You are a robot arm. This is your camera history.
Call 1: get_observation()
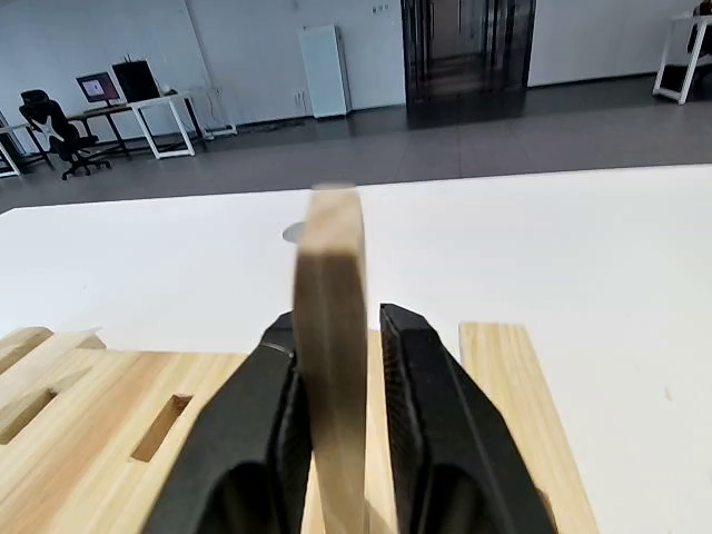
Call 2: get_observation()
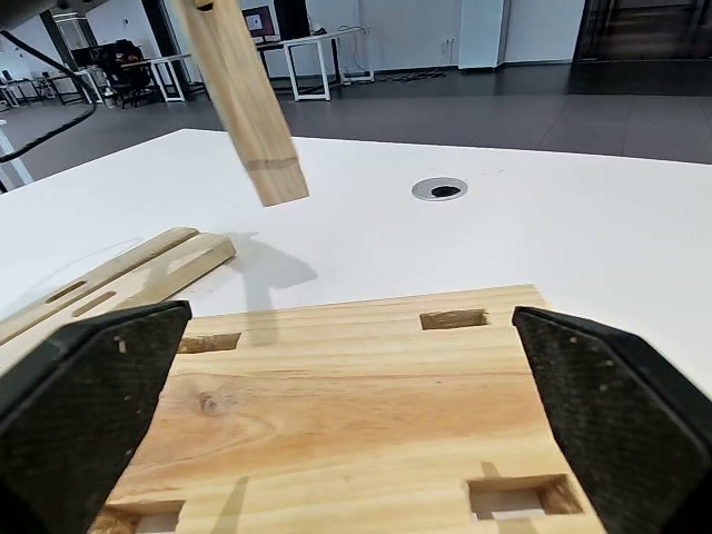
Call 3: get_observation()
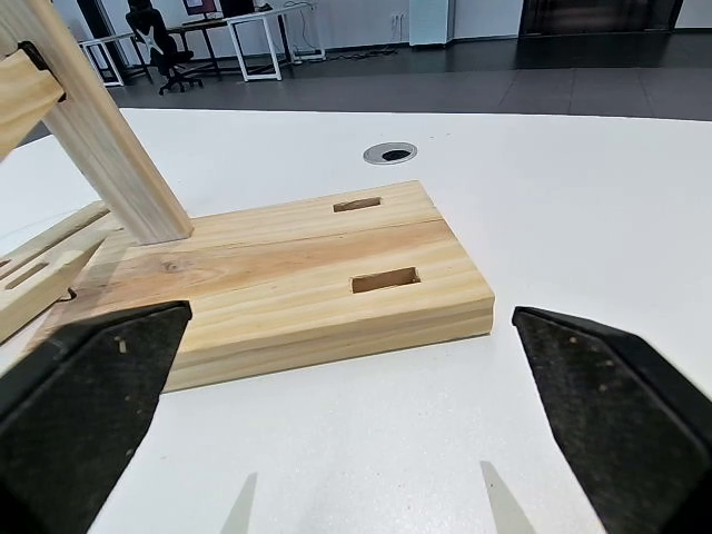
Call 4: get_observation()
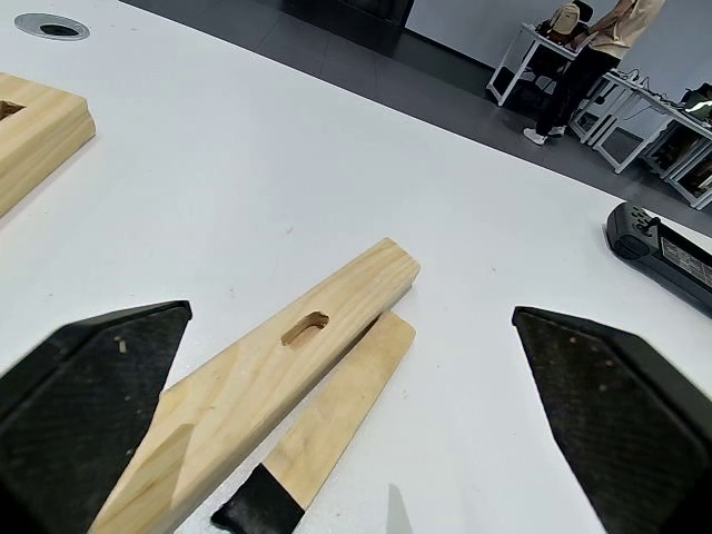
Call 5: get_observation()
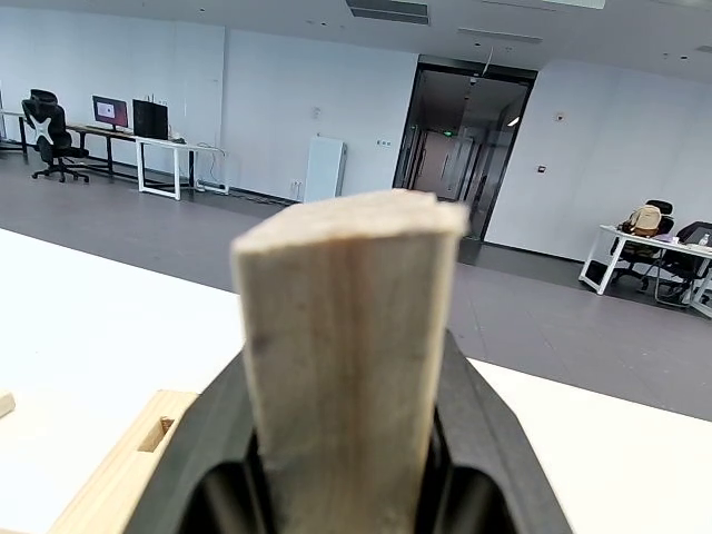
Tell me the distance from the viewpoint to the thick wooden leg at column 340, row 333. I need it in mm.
approximately 51 millimetres
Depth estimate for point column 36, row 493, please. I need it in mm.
approximately 224 millimetres
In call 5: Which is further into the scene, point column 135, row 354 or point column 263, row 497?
point column 135, row 354
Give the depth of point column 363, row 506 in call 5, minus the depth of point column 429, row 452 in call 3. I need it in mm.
-79 millimetres
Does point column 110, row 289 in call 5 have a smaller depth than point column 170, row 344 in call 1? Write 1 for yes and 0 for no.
0
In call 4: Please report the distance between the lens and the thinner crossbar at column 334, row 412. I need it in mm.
approximately 164 millimetres
